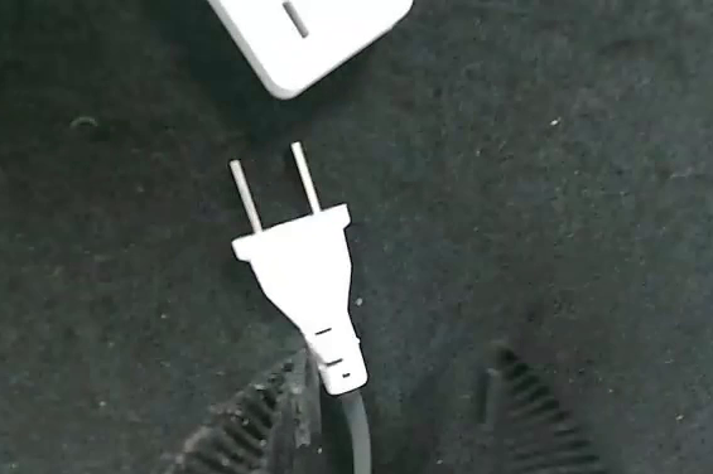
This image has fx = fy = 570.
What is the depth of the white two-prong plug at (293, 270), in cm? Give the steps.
Actual size ≈ 1.9 cm
Opposite edges: (255, 275), (350, 264)
Apparent size = √((350 - 255)² + (275 - 264)²) = 96 px
Distance = focal length · actual size / apparent size = 570 · 1.9 / 96 = 11.3 cm
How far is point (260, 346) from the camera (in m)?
0.133
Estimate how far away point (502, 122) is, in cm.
12.9
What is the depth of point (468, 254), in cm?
13.7
